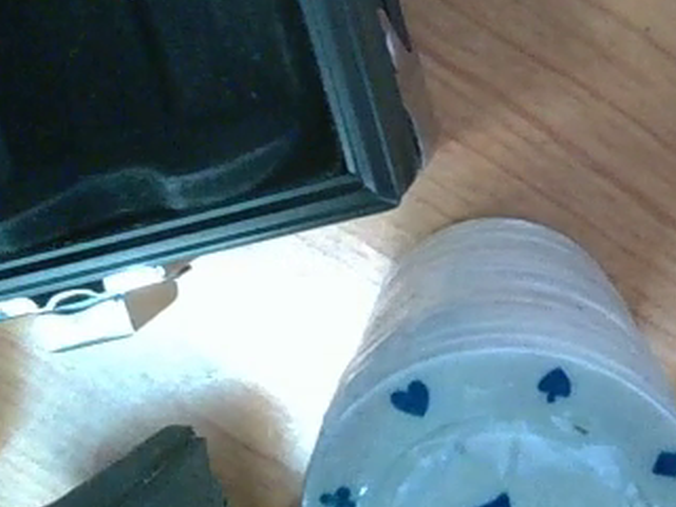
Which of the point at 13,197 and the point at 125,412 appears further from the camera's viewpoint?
the point at 125,412

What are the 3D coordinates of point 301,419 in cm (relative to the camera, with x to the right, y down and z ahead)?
(-0.6, 2.7, 14.3)

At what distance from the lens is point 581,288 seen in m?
0.094

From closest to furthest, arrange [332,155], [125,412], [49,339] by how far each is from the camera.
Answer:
[332,155] < [49,339] < [125,412]

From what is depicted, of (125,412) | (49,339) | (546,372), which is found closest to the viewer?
(546,372)

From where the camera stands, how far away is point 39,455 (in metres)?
0.161

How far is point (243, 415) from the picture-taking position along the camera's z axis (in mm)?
146

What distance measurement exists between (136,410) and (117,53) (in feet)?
0.209

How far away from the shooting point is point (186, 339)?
0.145 metres

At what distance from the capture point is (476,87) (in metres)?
0.118

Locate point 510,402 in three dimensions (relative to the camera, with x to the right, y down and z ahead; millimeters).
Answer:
(15, 13, 71)

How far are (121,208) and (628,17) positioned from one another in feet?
0.233

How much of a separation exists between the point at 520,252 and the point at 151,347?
0.235 ft

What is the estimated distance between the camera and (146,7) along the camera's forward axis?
0.119 meters

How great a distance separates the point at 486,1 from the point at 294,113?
0.121 feet

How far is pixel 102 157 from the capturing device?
0.109 meters

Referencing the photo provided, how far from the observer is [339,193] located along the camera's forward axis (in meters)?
0.093

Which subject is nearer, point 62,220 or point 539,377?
point 539,377

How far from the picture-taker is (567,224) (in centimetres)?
12.0

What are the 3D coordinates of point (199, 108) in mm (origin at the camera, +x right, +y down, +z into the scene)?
(-19, -21, 121)

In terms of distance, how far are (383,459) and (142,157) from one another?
0.160ft

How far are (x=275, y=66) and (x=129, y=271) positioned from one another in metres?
0.034

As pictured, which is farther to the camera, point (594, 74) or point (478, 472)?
point (594, 74)
